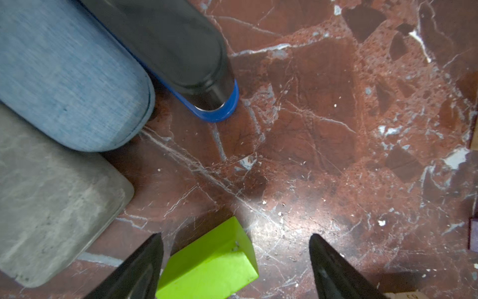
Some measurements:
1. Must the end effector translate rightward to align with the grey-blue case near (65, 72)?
Nope
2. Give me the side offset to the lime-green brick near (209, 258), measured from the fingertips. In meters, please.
0.017 m to the left
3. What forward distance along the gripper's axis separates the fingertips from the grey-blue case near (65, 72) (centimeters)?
Approximately 2.8 cm
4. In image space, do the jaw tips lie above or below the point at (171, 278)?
Above
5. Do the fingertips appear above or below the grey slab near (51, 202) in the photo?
Below
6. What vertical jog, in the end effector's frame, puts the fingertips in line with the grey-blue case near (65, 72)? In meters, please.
0.082 m up
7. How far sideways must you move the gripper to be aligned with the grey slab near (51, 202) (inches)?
3.9 in to the left
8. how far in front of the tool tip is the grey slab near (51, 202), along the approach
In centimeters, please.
Approximately 0.8 cm
